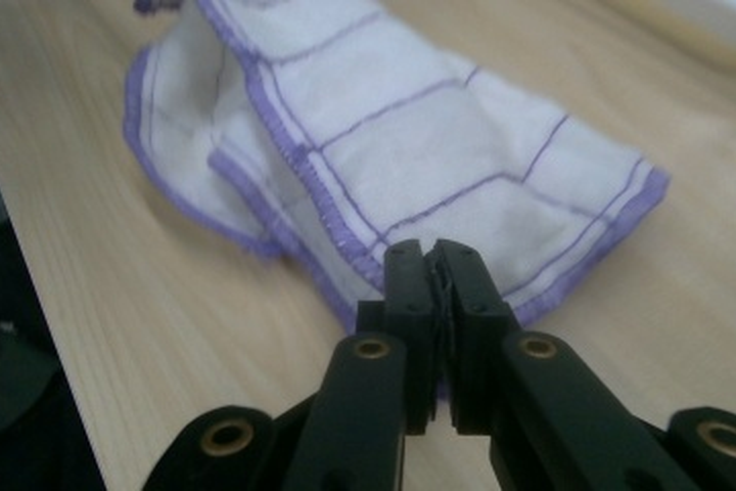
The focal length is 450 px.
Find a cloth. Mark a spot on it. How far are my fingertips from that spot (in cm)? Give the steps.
Where the fingertips would meet: at (420, 271), depth ≈ 11.2 cm
Cloth: at (324, 136), depth ≈ 14.2 cm
Ahead = object depth − fingertip depth = 14.2 − 11.2 = 3.0 cm
Right of the fingertips ≈ -2.8 cm
Down from the fingertips ≈ -4.1 cm
Straight-line distance = √(ahead² + right² + down²) = √(3.0² + (-2.8)² + (-4.1)²) = 5.8 cm
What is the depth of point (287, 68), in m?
0.159
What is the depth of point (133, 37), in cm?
24.6
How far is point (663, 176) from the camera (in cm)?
15.0
